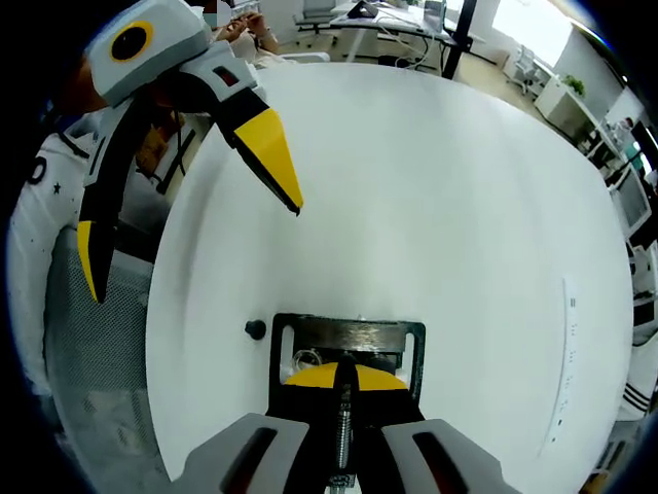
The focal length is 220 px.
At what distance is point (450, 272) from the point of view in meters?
0.203

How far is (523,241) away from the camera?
21.2 centimetres

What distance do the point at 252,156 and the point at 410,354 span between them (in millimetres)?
194

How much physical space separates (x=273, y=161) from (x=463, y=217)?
0.723 feet

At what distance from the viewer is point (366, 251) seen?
210 millimetres

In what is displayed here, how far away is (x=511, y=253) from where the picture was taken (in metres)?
0.208

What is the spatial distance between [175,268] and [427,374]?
298 millimetres

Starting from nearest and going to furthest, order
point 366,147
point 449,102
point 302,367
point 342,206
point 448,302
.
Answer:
point 302,367 < point 448,302 < point 342,206 < point 366,147 < point 449,102

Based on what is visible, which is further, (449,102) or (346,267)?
(449,102)

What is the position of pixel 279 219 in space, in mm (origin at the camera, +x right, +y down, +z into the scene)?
(-62, -43, 222)

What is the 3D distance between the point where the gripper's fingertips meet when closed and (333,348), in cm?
1.9

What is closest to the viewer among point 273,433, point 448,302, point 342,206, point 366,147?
point 273,433

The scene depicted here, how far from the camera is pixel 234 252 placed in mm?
212

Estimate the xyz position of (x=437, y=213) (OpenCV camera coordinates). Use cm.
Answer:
(11.0, -5.2, 22.2)

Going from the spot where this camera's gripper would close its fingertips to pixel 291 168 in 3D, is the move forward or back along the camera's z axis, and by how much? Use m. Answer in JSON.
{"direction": "back", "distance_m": 0.039}

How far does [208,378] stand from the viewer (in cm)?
17.5

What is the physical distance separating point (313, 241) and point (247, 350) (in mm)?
126

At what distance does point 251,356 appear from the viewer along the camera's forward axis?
18.3 cm

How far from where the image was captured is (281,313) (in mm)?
190

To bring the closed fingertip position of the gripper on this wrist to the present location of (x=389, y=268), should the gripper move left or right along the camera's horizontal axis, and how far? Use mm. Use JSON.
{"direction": "right", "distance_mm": 44}

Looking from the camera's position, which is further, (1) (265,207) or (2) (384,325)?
(1) (265,207)

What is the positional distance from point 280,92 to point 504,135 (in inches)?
16.65

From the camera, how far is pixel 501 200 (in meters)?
0.229

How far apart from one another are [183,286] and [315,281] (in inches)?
6.08

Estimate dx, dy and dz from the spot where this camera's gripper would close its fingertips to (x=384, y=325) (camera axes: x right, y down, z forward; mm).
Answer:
(28, -15, 24)

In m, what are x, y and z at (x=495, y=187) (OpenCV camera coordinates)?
(0.216, -0.101, 0.234)

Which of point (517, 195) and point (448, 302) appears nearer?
point (448, 302)
